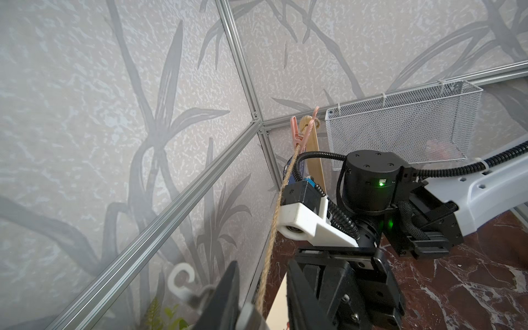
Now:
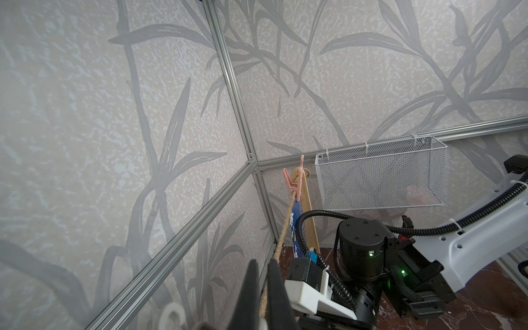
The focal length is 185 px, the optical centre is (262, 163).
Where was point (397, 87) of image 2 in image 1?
[427, 20]
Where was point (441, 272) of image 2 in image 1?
moved
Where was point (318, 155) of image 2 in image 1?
[329, 110]
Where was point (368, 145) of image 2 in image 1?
[386, 96]
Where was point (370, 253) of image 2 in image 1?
moved
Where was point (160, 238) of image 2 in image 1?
[164, 195]
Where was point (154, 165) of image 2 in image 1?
[150, 120]
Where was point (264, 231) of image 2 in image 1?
[272, 193]
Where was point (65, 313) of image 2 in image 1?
[74, 264]
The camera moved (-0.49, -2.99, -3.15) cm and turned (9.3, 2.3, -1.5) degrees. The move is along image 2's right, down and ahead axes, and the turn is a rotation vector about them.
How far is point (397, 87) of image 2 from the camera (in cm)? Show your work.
Same point in image 1: (427, 20)
Lens distortion: small, but non-square pixels can throw off triangulation
Depth ≈ 57.5 cm
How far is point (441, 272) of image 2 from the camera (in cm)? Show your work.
Same point in image 1: it moved, so can't triangulate
Depth ≈ 25.6 cm
